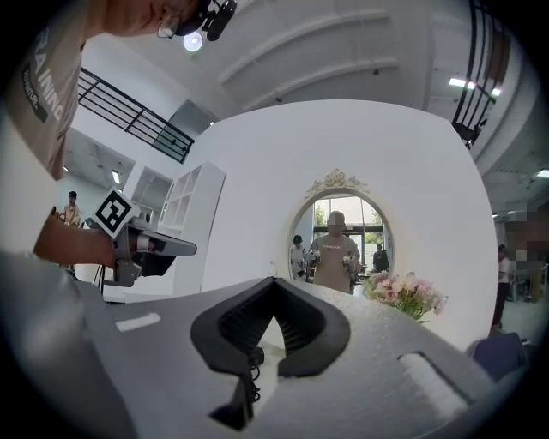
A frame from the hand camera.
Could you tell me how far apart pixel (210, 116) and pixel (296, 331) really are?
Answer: Around 4.77 metres.
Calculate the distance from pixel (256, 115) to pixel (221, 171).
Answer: Roughly 0.85 metres in a straight line.
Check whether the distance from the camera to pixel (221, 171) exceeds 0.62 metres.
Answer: yes
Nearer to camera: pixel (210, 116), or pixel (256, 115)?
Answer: Pixel (256, 115) is closer to the camera.
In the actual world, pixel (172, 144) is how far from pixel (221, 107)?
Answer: Somewhere around 1.96 metres.
